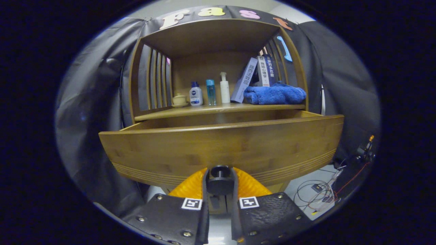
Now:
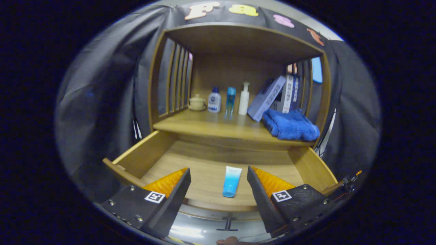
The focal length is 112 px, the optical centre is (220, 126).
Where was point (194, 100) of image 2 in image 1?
[176, 97]
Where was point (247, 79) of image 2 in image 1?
[223, 70]
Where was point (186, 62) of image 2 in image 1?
[164, 65]
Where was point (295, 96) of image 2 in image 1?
[271, 72]
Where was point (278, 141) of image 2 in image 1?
[261, 106]
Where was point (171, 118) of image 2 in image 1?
[154, 113]
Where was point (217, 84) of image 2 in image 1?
[196, 79]
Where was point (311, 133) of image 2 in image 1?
[296, 93]
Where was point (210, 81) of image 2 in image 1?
[189, 79]
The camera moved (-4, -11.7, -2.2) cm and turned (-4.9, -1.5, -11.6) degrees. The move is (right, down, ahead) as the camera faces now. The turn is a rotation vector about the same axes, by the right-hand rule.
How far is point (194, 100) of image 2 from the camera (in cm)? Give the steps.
Same point in image 1: (176, 97)
Lens distortion: too large to triangulate
Estimated depth ≈ 57.7 cm
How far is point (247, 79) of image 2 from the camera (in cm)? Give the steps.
Same point in image 1: (223, 70)
Lens distortion: too large to triangulate
Estimated depth ≈ 61.5 cm
